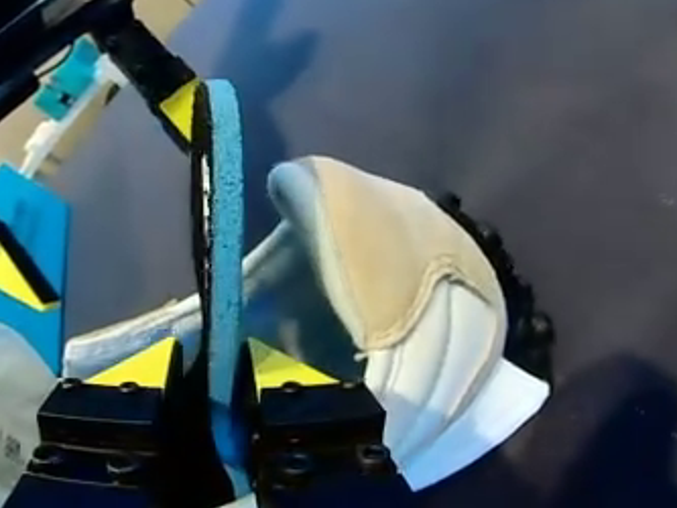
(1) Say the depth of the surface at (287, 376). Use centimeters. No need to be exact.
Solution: I'd estimate 10 centimeters.
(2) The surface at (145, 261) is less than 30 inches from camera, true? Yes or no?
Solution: yes
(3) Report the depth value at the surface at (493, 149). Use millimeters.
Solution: Depth: 214 millimeters.
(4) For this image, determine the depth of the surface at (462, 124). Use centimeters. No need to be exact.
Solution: Somewhere near 23 centimeters.
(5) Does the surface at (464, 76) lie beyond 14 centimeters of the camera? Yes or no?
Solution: yes
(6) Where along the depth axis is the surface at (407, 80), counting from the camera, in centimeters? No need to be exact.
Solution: It's roughly 28 centimeters from the lens.
